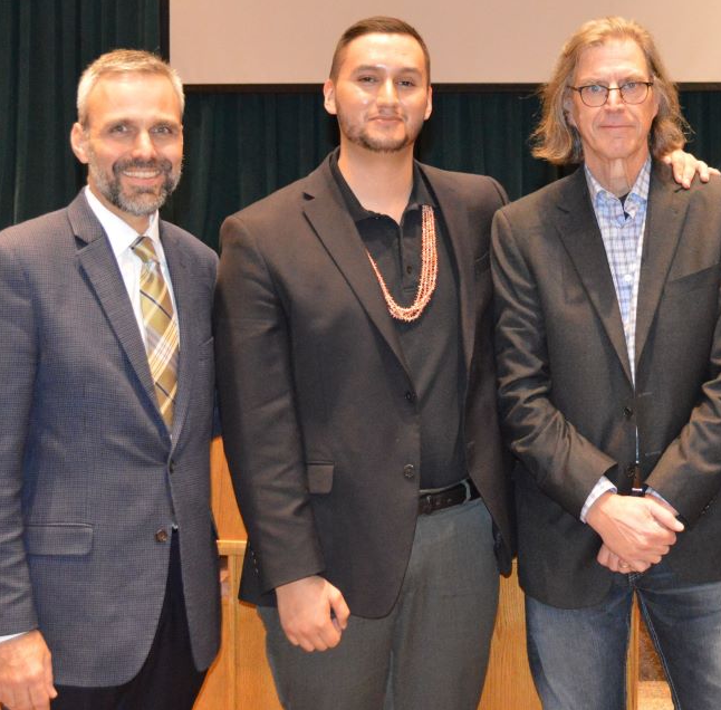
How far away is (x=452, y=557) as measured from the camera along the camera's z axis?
198cm

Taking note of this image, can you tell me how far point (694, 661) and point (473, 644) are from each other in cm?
43

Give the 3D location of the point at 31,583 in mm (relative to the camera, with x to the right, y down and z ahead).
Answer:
(-594, 412, 1761)

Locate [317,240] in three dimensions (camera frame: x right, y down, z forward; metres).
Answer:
(-0.09, -0.24, 2.00)

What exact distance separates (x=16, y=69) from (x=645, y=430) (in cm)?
447

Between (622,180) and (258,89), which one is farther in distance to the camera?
(258,89)

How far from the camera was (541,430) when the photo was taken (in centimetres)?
191

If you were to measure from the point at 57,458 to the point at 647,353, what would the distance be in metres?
1.14

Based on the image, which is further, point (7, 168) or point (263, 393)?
point (7, 168)

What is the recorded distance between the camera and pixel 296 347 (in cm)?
196

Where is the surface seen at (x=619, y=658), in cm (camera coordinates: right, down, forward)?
(53, 62, 199)

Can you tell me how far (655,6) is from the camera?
472 cm

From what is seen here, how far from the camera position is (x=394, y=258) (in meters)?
2.05

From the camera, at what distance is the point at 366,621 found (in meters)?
1.94

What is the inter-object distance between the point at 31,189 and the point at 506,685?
13.1ft

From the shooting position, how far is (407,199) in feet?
6.99

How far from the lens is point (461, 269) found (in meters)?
2.05

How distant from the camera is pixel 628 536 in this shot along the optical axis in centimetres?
184

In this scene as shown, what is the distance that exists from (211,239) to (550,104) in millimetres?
3423

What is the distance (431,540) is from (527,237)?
2.17 ft
